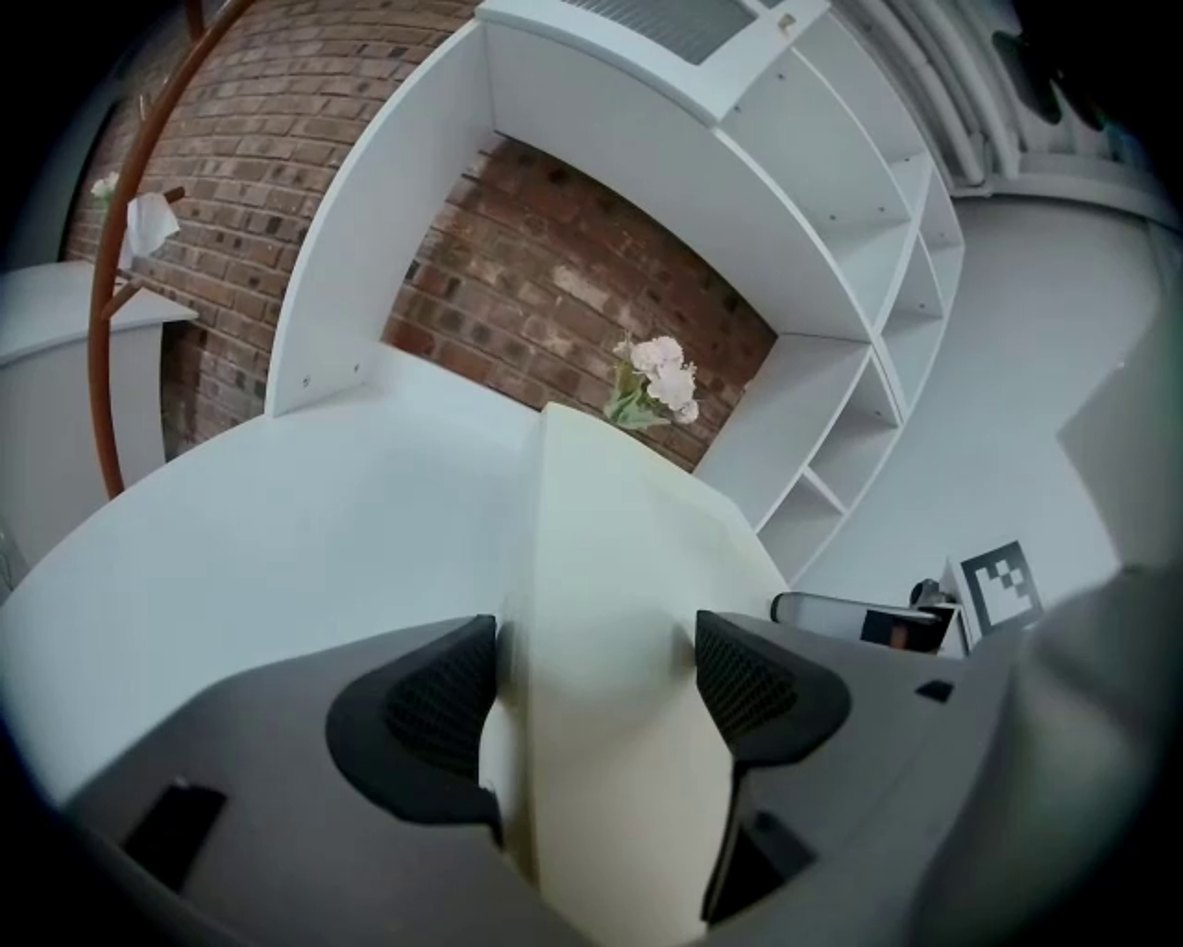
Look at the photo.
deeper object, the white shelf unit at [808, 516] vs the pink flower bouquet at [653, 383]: The white shelf unit.
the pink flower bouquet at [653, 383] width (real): 121mm.
